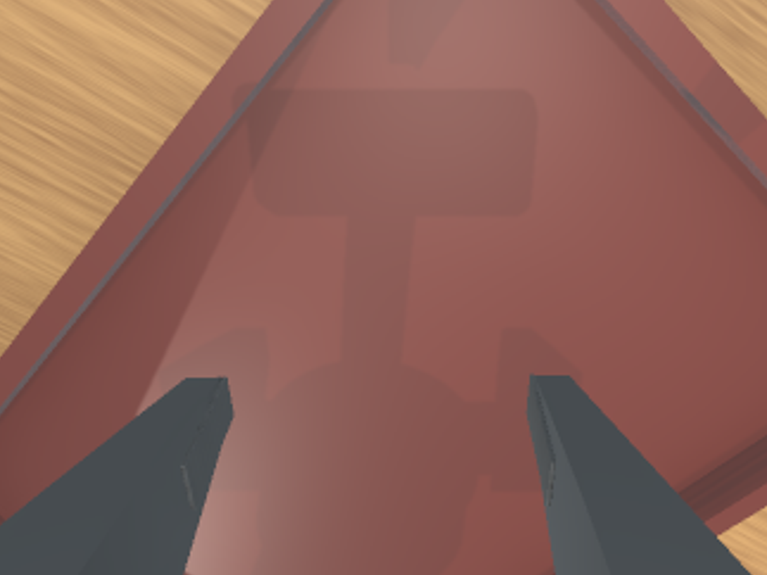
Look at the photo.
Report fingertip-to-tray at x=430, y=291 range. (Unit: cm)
About 3.9 centimetres

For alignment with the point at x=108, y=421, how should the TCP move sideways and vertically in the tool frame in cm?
Left by 8.7 centimetres / down by 4.5 centimetres

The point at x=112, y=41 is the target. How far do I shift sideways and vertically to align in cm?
Left by 6.2 centimetres / up by 6.6 centimetres

